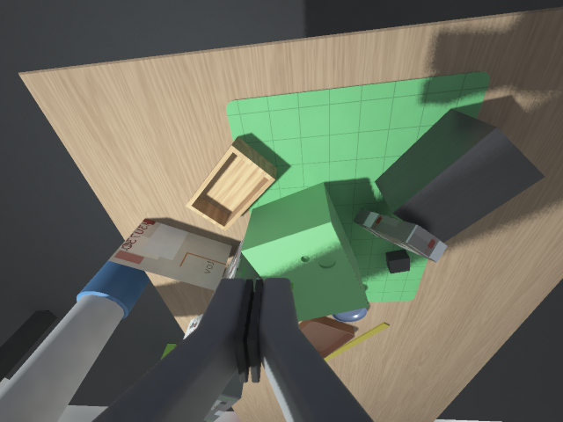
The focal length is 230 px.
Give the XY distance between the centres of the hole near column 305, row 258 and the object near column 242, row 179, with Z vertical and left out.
9.9 centimeters
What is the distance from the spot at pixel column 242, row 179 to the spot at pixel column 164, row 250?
13.8 centimeters
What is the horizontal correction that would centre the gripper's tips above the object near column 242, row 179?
8.7 centimeters
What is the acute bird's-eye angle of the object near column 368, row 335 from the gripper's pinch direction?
57 deg
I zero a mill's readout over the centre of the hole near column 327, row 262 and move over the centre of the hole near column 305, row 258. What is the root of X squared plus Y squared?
2.3 centimeters
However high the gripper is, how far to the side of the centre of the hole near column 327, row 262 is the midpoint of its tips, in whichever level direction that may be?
12.4 centimeters
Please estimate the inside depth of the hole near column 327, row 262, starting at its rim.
0.3 centimeters
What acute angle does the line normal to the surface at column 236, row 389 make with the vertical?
90 deg
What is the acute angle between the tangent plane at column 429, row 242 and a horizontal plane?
30 deg
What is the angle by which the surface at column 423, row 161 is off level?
90 deg
